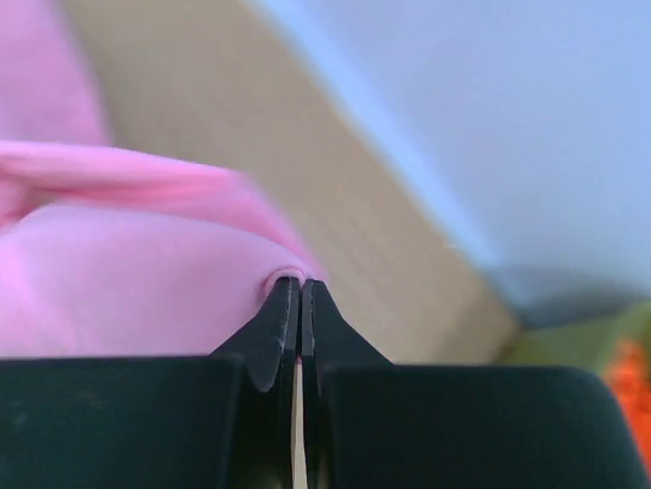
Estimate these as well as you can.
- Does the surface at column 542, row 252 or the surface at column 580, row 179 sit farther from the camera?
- The surface at column 542, row 252
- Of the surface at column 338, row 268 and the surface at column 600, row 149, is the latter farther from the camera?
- No
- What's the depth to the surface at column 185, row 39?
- 509 mm
